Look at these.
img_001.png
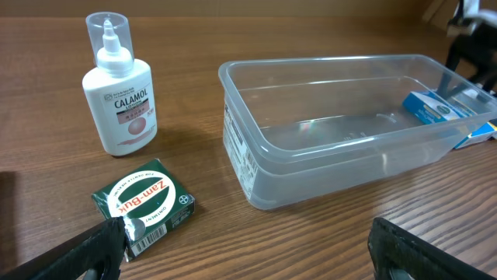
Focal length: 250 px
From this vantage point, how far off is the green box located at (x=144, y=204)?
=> 21.1 centimeters.
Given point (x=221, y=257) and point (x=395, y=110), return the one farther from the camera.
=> Point (x=395, y=110).
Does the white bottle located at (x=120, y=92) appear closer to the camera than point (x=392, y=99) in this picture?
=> Yes.
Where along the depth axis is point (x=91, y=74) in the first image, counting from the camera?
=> 21.1 centimeters.
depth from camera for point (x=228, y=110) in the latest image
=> 24.2 centimeters.
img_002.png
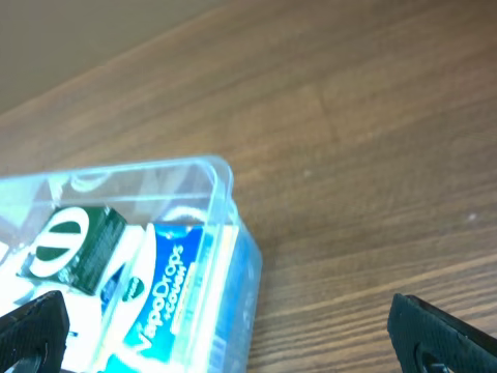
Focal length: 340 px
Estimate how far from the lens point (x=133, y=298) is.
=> 23.0 centimeters.
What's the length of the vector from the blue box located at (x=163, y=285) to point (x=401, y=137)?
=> 21.8 centimeters.
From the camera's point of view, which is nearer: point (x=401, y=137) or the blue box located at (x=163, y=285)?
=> The blue box located at (x=163, y=285).
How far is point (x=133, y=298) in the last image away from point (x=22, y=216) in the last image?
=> 15.7 centimeters.
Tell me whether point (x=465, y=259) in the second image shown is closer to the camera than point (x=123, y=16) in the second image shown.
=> Yes.
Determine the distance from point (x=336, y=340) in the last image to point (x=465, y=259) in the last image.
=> 9.4 centimeters.
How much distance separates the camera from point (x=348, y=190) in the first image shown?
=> 29.1 centimeters.
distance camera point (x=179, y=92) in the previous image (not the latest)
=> 36.9 centimeters.
